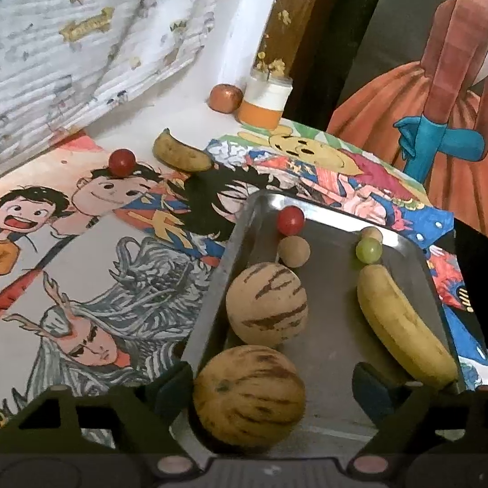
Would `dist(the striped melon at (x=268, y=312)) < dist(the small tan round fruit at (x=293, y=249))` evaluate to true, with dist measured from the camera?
yes
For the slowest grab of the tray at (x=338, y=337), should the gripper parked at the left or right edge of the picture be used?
left
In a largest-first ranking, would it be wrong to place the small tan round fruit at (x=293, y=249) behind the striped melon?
no
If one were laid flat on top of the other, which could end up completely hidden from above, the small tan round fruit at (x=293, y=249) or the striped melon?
the small tan round fruit
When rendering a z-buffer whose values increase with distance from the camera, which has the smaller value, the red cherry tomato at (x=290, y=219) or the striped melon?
the striped melon
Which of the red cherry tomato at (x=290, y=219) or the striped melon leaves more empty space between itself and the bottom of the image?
the red cherry tomato
